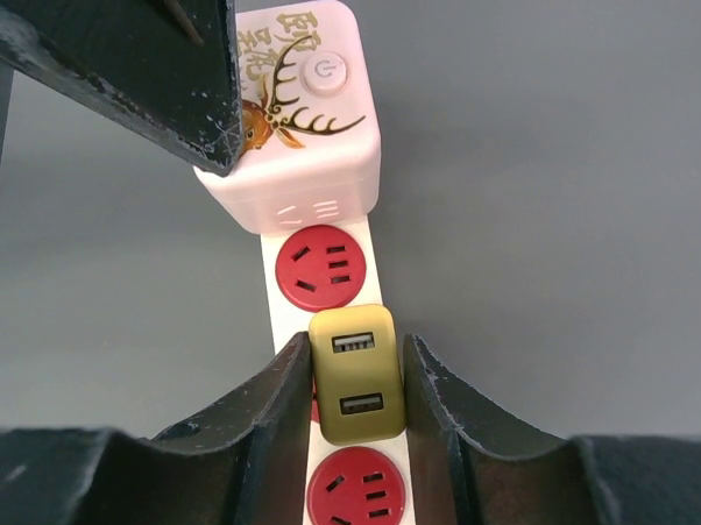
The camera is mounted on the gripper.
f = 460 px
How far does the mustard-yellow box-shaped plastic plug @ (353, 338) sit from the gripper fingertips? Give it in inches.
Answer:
0.5 in.
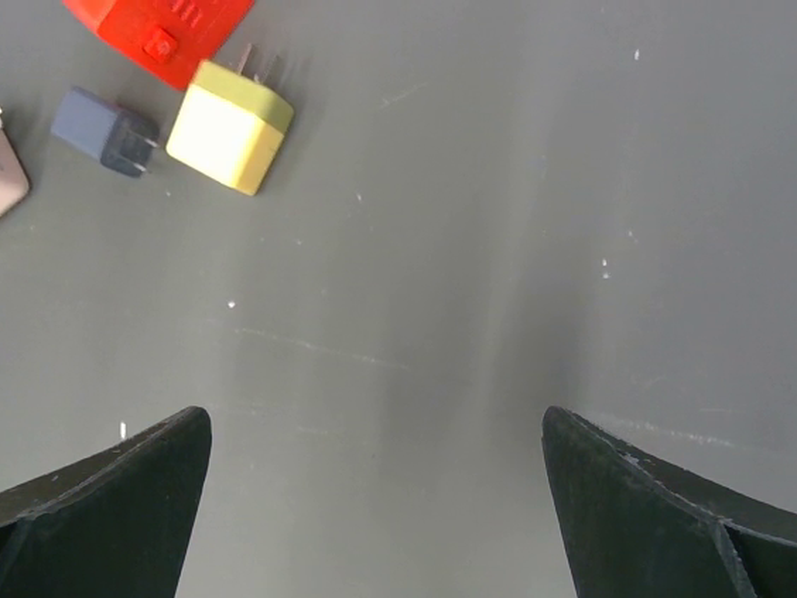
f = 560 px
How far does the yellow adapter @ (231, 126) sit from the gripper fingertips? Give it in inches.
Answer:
6.3 in.
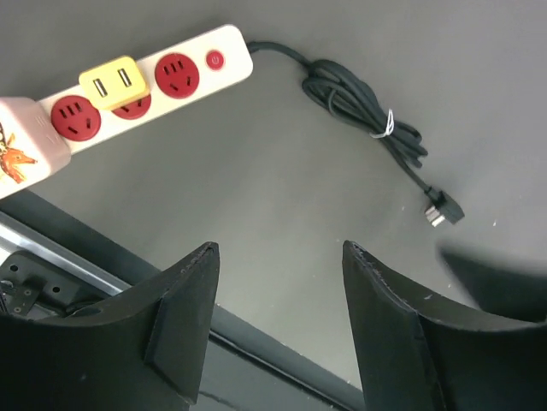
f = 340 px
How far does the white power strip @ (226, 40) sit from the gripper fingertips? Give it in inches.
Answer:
8.8 in.
